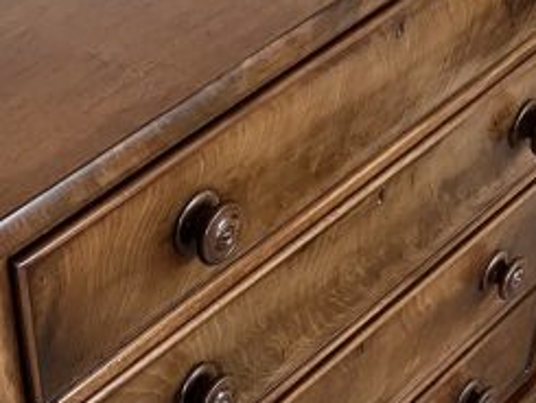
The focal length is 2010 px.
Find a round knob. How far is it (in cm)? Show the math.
Position in the image: (208, 228)
Opposite edges: (202, 191), (213, 263)
Size in the image = √((213 - 202)² + (263 - 191)²) = 73 px
True size ≈ 6.5 cm
Distance from the camera = focal length · true size / size in the image = 2010 · 6.5 / 73 = 179.0 cm
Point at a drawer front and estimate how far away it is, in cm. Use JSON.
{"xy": [309, 132], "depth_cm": 189.1}
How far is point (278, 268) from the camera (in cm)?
196.8
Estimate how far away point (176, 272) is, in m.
1.828
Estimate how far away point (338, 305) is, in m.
2.105
